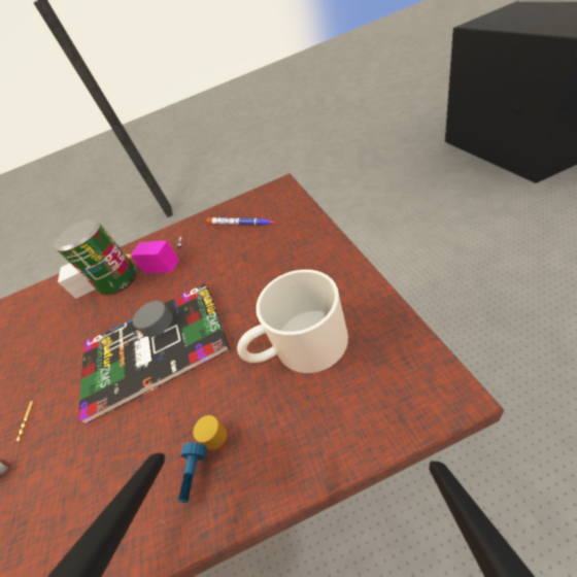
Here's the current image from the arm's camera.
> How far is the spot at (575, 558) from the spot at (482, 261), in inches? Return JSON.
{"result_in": 34.4}
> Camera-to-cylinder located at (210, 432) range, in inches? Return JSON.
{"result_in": 13.0}
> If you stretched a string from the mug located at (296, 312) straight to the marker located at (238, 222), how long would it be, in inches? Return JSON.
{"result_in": 10.2}
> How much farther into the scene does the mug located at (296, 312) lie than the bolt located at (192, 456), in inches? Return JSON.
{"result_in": 3.9}
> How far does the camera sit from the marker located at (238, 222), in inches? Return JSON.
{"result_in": 23.9}
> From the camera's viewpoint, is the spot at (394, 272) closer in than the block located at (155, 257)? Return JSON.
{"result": false}
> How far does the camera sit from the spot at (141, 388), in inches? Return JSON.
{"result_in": 15.9}
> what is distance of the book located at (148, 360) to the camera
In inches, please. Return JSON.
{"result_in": 17.1}
